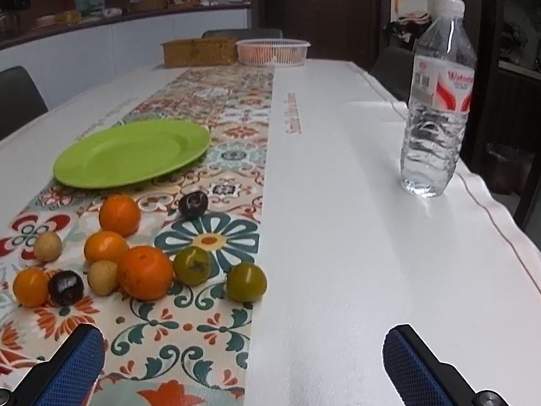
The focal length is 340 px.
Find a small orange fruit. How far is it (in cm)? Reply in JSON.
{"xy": [145, 274], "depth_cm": 22.4}
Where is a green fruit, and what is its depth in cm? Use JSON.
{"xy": [246, 281], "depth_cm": 22.8}
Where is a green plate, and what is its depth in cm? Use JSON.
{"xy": [136, 152], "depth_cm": 45.7}
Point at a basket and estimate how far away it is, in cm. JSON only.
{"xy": [255, 52], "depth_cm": 104.0}
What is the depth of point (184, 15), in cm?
180.1
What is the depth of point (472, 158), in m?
1.73
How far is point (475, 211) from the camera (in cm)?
32.4
